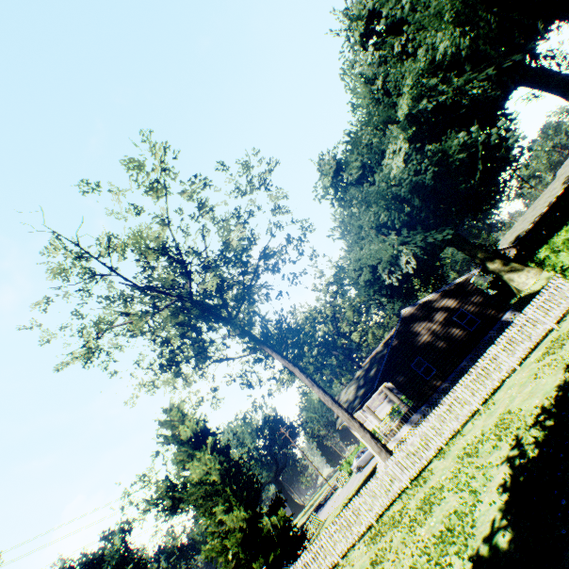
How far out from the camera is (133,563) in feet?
165

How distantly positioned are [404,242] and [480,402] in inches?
833

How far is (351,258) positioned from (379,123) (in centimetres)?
1399

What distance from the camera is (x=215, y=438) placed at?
26.1m

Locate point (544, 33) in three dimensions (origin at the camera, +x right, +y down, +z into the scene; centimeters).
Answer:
(2099, -2032, 2488)

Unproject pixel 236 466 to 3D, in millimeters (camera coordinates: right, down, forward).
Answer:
(-3956, 15101, 24741)

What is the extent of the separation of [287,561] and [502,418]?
64.5 ft

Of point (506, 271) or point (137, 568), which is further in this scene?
point (137, 568)

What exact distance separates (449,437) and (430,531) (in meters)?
6.88

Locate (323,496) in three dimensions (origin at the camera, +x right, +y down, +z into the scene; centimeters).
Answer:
(778, 4249, 5983)

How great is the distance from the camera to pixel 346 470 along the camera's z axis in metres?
45.6

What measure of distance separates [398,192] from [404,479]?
2055 centimetres

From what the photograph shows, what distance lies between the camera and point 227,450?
25.1 meters

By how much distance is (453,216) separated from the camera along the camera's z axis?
27.3 metres

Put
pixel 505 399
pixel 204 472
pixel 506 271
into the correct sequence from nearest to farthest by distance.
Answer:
pixel 505 399 → pixel 204 472 → pixel 506 271

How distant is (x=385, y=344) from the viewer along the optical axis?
2918cm

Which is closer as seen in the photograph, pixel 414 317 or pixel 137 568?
pixel 414 317

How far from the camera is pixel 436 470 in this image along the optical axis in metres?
12.8

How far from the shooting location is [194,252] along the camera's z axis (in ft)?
54.3

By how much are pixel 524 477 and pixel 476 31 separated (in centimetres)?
3662

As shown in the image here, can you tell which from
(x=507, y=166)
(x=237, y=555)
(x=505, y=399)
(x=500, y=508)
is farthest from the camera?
(x=507, y=166)

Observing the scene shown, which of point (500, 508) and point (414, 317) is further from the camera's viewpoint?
point (414, 317)

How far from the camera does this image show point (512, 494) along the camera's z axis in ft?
22.6
